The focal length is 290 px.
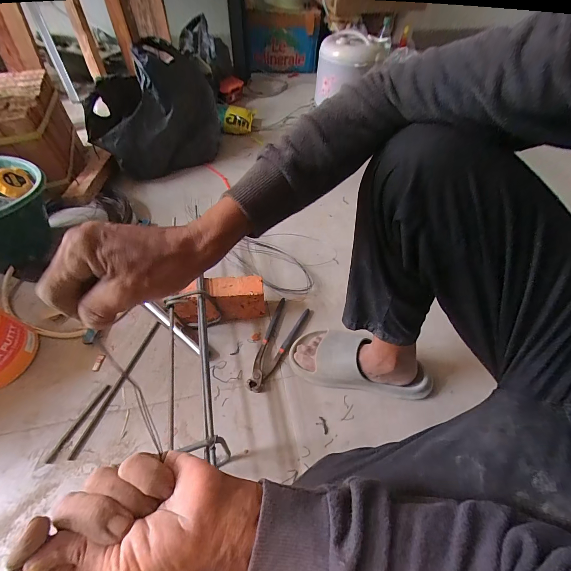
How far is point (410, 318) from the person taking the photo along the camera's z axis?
0.400 m

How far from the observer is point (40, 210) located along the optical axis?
2.374 ft

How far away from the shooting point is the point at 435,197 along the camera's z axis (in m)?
0.254

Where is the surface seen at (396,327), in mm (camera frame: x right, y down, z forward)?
(163, 62, 422)

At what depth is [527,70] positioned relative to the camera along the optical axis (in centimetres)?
19.1

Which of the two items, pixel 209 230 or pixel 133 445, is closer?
pixel 209 230

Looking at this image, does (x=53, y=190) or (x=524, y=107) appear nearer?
(x=524, y=107)

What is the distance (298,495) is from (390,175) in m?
0.277

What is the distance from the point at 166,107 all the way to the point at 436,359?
1037 mm

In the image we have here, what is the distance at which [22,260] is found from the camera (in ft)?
2.247

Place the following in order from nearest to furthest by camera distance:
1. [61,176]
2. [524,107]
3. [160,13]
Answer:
[524,107]
[61,176]
[160,13]

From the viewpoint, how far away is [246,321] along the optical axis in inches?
25.82

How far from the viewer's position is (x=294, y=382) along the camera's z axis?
58.0 cm

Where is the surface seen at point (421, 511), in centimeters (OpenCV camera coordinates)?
(10.8, 17.9, 22.7)

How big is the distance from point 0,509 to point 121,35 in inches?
61.88

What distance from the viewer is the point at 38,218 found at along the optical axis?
718mm

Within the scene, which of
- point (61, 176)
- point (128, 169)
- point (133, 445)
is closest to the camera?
point (133, 445)

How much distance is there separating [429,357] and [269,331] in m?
0.350

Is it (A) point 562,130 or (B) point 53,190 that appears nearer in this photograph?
(A) point 562,130

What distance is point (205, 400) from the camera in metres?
0.442

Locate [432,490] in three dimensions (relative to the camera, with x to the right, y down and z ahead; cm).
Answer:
(14.8, 20.6, 28.8)

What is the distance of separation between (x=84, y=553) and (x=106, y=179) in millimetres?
925

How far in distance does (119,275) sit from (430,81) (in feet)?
0.926
